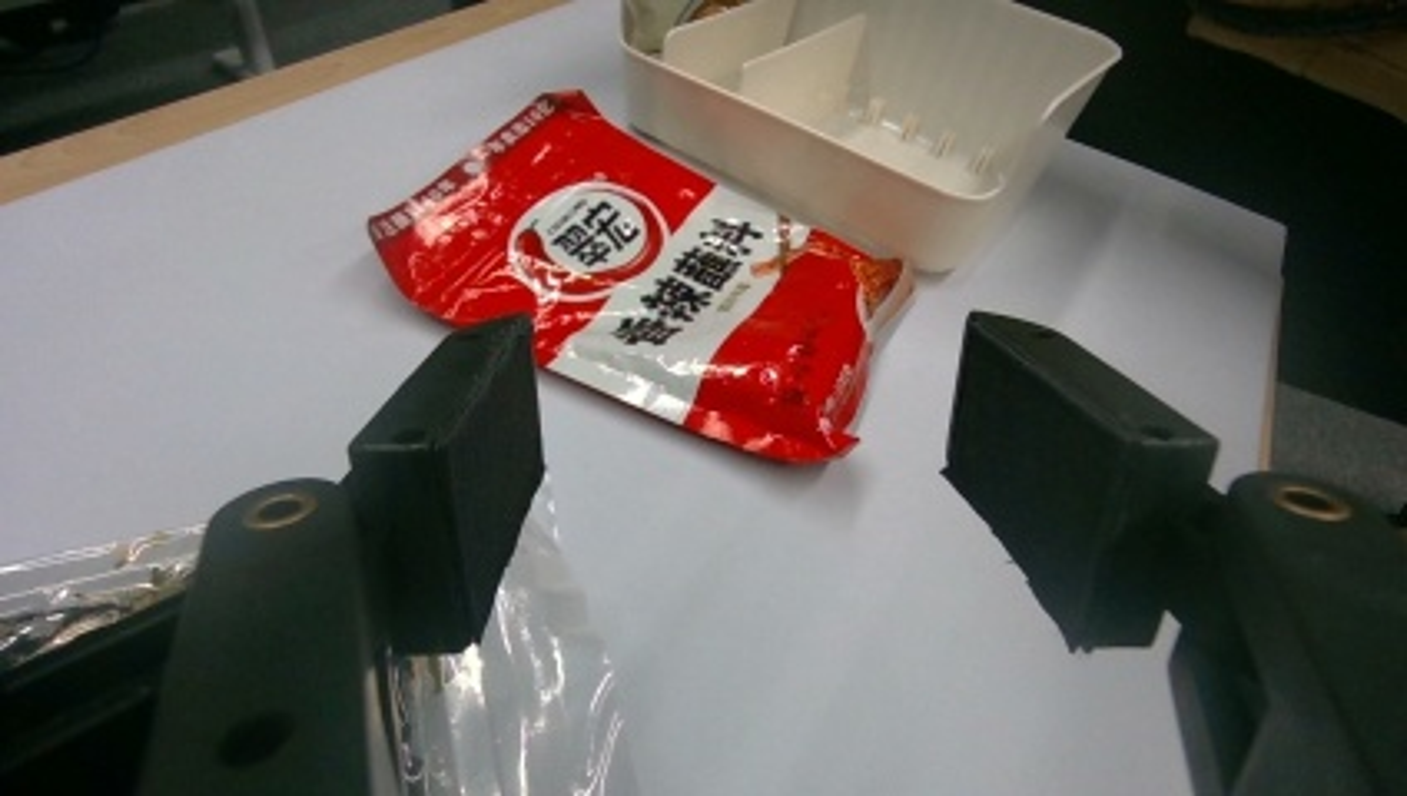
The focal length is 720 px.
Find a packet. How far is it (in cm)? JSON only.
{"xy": [705, 306], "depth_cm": 31.1}
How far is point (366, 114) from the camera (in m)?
0.398
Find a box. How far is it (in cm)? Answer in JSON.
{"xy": [881, 111], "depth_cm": 44.9}
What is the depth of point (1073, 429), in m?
0.080
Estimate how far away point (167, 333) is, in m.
0.275
